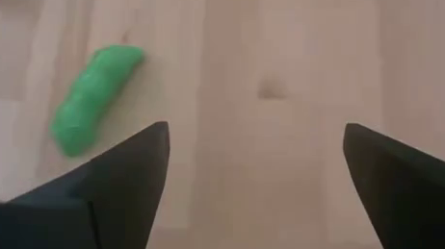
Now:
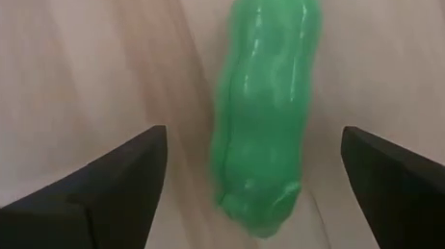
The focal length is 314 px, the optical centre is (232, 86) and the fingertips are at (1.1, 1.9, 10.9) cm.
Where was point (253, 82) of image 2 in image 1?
[84, 85]
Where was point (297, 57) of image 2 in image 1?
[106, 78]
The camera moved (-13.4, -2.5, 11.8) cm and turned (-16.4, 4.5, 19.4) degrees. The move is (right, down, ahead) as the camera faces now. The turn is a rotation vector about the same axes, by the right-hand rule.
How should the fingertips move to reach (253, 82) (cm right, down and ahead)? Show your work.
Match in image 1: (84, 85)
Lens distortion: small
With the camera's turn undone = (84, 85) rotated by (16.4, -4.5, -19.4) degrees = (43, 50)
Parallax in x = 43 - 253 = -210 px
Pixels from centre = 43 - 232 = -189 px
Depth = (focal length * move right - pixels from centre * move ahead) / parallax = (314 * (-13.4) - (-189) * 11.8) / (-210) = (-4207.6 - (-2230.2)) / (-210) = -1977.4 / (-210) = 9.4 cm
Right of the camera = (x - centre x) * depth / focal length = (253 - 232) * 9.4 / 314 = 0.6 cm
Down from the camera = (y - centre y) * depth / focal length = (82 - 86) * 9.4 / 314 = -0.1 cm
From the fingertips = (right, down, depth) - fingertips = (0.6, -0.1, 9.4) - (1.1, 1.9, 10.9) = (-0.5, -2.0, -1.5) cm
Is that point where the fingertips would close? no
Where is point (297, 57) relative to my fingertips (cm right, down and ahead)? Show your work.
Match in image 1: (106, 78)
Lens distortion: small
With the camera's turn undone = (106, 78) rotated by (16.4, -4.5, -19.4) degrees = (62, 36)
Parallax in x = 62 - 297 = -235 px
Pixels from centre = 62 - 232 = -170 px
Depth = (focal length * move right - pixels from centre * move ahead) / parallax = (314 * (-13.4) - (-170) * 11.8) / (-235) = (-4207.6 - (-2006)) / (-235) = -2201.6 / (-235) = 9.4 cm
Right of the camera = (x - centre x) * depth / focal length = (297 - 232) * 9.4 / 314 = 1.9 cm
Down from the camera = (y - centre y) * depth / focal length = (57 - 86) * 9.4 / 314 = -0.9 cm
From the fingertips = (right, down, depth) - fingertips = (1.9, -0.9, 9.4) - (1.1, 1.9, 10.9) = (0.8, -2.8, -1.5) cm
Is that point where the fingertips would close? no
